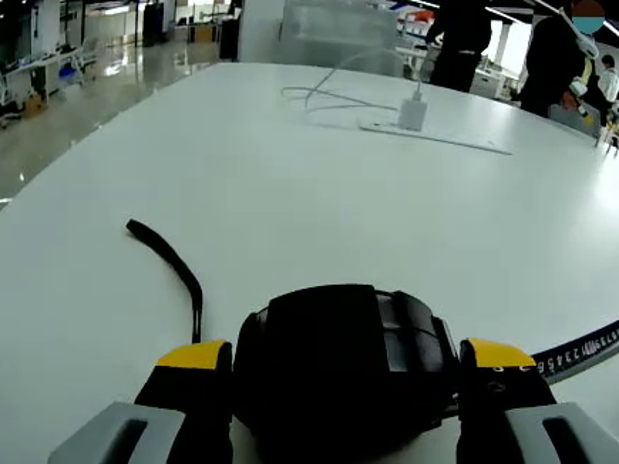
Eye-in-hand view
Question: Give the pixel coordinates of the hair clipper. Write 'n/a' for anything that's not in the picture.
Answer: n/a

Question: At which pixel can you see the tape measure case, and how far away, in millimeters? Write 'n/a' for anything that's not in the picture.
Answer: (x=342, y=363), 75 millimetres

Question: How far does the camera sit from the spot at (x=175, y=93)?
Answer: about 563 millimetres

